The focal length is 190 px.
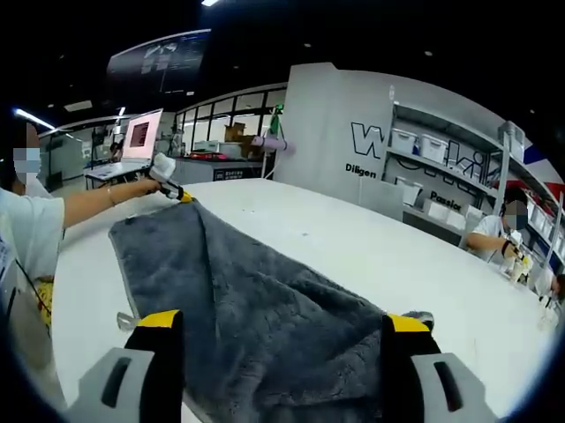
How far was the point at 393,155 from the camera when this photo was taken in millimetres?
1975

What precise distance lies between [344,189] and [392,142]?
1.022 m

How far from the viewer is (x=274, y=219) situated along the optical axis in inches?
22.64

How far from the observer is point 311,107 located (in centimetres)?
246.9

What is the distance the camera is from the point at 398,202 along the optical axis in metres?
1.348

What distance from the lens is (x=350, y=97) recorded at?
83.01 inches

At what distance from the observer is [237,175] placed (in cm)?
254.7

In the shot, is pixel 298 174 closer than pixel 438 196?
No

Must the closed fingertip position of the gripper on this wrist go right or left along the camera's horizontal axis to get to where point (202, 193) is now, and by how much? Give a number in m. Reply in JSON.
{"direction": "left", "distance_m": 0.366}

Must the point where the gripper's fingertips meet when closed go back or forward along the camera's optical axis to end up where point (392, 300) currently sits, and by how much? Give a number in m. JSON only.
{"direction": "forward", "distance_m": 0.153}

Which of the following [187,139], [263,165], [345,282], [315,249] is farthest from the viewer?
[187,139]

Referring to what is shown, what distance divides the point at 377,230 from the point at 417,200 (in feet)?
6.185

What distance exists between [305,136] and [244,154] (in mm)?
998

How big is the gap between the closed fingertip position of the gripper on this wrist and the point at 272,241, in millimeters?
315

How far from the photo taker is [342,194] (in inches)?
99.59

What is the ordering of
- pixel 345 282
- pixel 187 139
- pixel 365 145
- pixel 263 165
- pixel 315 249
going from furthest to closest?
1. pixel 187 139
2. pixel 263 165
3. pixel 365 145
4. pixel 315 249
5. pixel 345 282

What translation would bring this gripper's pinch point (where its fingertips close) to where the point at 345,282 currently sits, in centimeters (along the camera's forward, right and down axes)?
(20.0, 10.7, 5.4)

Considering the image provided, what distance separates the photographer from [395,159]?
1967mm

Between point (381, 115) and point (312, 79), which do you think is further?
point (312, 79)

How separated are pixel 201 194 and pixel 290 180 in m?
2.340

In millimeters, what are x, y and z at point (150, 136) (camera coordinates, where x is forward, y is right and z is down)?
(586, -579, -388)

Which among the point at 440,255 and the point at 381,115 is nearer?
the point at 440,255

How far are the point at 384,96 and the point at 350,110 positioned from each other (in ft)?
1.906

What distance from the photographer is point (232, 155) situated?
2.636 meters

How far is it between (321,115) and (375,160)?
1.059 metres

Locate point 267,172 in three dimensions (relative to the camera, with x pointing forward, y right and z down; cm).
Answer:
(291.6, -25.1, -85.3)

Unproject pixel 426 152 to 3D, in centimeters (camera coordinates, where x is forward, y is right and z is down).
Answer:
(136.1, 145.3, -73.2)
